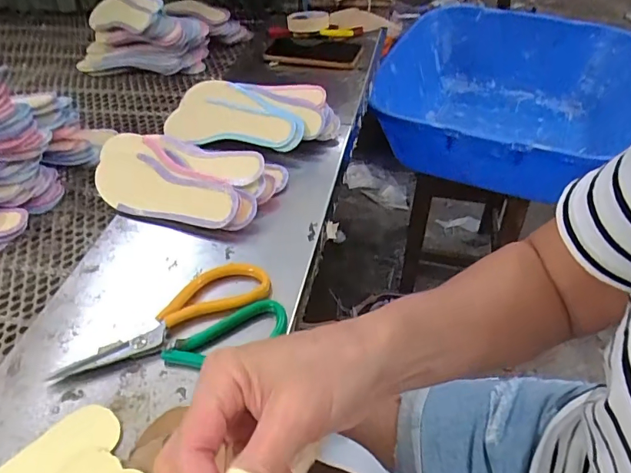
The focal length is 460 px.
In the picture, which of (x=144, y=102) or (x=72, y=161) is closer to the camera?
(x=72, y=161)

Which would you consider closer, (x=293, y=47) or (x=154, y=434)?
(x=154, y=434)

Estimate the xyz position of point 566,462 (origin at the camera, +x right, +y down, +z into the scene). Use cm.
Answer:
(18.4, 16.6, 32.5)

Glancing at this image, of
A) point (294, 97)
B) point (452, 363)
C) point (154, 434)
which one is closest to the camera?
point (452, 363)

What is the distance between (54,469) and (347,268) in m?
1.087

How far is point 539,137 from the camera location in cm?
99.9

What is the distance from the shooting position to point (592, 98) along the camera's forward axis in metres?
1.050

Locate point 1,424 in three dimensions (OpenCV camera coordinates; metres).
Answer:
(-0.242, 0.145, 0.361)

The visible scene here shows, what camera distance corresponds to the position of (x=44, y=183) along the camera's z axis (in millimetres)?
571

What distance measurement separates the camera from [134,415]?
14.13 inches

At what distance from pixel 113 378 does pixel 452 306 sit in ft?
0.910

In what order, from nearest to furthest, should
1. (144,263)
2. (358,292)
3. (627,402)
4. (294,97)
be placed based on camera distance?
1. (627,402)
2. (144,263)
3. (294,97)
4. (358,292)

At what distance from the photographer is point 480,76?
1085mm

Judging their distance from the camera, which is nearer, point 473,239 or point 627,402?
point 627,402

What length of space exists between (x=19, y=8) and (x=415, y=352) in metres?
1.207

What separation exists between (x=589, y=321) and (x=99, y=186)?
51.4cm

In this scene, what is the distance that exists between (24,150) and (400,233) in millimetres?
1110

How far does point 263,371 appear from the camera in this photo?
209 millimetres

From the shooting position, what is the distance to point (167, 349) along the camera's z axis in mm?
389

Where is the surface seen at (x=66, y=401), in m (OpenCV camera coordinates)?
(-0.196, 0.130, 0.367)

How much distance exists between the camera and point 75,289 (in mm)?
454

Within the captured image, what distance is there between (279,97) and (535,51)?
0.766m

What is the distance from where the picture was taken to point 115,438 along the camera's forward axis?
0.341 metres
